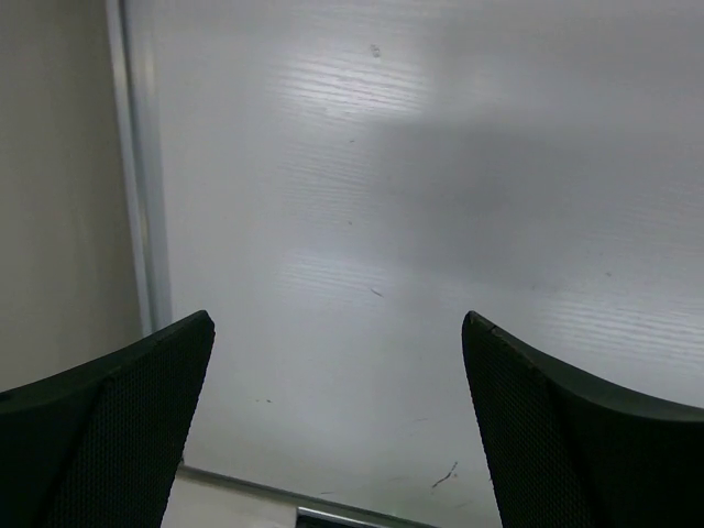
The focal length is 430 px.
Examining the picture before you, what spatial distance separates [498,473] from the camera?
0.109 meters

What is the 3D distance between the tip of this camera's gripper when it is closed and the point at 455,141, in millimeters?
184

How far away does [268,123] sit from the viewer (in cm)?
30.3

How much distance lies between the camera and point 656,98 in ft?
0.834

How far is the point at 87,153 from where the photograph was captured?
337 mm

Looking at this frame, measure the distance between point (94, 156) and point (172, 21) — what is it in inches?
4.86

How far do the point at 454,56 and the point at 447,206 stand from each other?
9.5 centimetres

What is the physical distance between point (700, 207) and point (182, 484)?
1.708 ft

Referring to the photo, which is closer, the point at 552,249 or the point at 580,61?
the point at 580,61

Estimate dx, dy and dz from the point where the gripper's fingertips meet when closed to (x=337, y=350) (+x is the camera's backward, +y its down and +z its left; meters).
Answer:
(-0.215, 0.052, 0.006)

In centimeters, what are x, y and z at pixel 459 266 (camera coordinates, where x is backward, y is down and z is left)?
(-31.6, -0.1, -7.8)

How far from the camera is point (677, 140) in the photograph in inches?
10.26

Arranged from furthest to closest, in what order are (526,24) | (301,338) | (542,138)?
(301,338)
(542,138)
(526,24)

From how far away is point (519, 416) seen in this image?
0.314ft

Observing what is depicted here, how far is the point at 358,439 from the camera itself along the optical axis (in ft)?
1.304

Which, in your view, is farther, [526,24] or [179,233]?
[179,233]

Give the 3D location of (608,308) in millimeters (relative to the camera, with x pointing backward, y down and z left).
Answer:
(-308, 29, -184)

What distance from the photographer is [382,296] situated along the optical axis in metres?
0.337

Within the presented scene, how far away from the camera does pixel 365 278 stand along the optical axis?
1.096 feet

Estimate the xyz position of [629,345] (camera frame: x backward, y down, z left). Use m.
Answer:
(-0.315, 0.057, -0.204)

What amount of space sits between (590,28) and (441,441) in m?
0.327

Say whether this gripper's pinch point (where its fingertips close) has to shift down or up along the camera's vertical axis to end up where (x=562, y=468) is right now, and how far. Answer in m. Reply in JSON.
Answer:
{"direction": "down", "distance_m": 0.019}

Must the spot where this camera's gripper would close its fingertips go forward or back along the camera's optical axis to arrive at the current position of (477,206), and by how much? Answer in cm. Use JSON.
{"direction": "forward", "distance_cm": 14.8}

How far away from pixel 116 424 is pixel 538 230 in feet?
0.916

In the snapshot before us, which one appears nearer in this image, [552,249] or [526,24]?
[526,24]

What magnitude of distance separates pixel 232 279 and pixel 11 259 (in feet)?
0.720

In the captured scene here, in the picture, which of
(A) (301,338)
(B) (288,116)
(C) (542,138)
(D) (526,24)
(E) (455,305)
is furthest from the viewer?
(A) (301,338)
